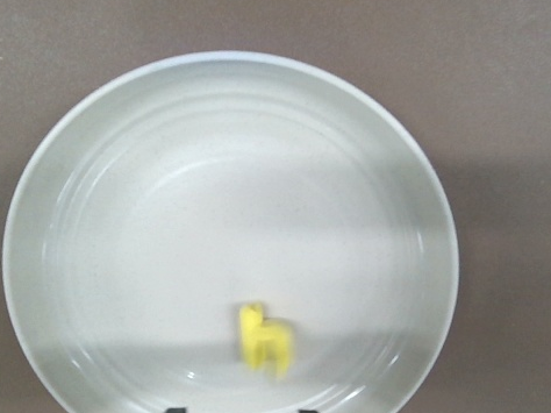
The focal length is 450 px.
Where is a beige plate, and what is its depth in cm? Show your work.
Location: (131, 177)
Edges: (15, 191), (445, 334)
Size in pixels = sqrt((445 - 15)**2 + (334 - 191)**2) = 453 px
True size ~ 19.4 cm
Depth = focal length * true size / size in pixels = 450 * 19.4 / 453 = 19.3 cm
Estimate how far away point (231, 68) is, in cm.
17.0
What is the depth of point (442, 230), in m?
0.195
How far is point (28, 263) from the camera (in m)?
0.194
